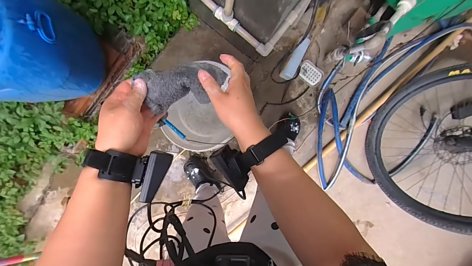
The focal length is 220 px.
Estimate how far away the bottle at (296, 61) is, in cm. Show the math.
Opposite edges: (309, 38), (284, 79)
Real size ≈ 23.3 cm
Size in the image = √((309 - 284)² + (79 - 38)²) = 48 px
Depth = focal length · real size / size in the image = 220 · 23.3 / 48 = 106.8 cm
